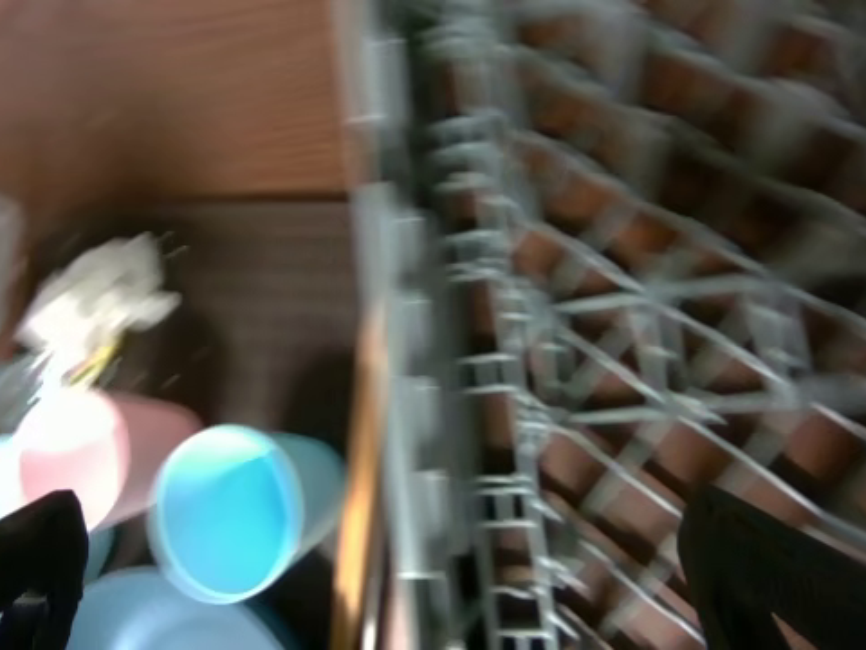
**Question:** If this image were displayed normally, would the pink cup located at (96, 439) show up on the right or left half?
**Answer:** left

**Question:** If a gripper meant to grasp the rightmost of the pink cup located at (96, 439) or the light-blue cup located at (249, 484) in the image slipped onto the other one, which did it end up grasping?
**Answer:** the pink cup

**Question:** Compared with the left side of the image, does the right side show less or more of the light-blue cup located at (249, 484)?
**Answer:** less

